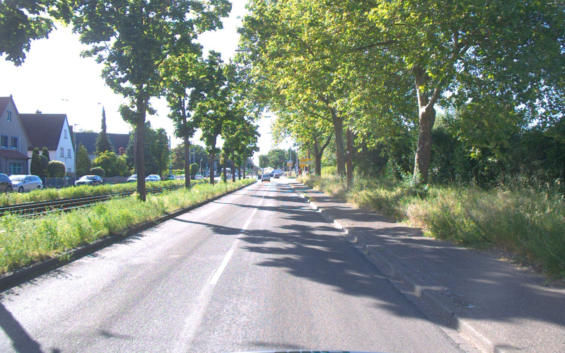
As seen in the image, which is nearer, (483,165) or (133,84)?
(133,84)

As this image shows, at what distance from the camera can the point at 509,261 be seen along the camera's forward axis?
7.48 m

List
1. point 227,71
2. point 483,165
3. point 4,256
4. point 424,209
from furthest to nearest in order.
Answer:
point 227,71
point 483,165
point 424,209
point 4,256

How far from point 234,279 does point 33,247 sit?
3509mm

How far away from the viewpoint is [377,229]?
39.4 feet

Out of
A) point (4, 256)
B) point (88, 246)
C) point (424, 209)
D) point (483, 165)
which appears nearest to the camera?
point (4, 256)

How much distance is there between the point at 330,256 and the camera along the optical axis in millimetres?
8883

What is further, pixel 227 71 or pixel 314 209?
pixel 227 71

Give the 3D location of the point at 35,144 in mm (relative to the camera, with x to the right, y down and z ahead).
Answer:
(-34572, -3828, 65212)

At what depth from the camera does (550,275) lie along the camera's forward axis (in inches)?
252

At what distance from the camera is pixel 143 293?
608 centimetres

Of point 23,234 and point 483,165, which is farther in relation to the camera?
point 483,165

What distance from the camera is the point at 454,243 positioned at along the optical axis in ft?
30.9

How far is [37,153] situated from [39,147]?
12006mm

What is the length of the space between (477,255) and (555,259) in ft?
5.88

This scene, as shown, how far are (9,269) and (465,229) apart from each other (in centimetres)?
788

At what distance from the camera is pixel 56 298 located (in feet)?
19.7

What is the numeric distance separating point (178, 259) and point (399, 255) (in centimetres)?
391

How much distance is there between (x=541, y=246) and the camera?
649 cm

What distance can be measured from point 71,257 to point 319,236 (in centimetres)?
562

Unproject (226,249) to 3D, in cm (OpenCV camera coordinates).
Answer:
(-123, 147, 961)

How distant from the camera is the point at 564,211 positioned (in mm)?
6859

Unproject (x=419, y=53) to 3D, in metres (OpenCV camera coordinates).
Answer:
(3.26, -2.80, 11.66)
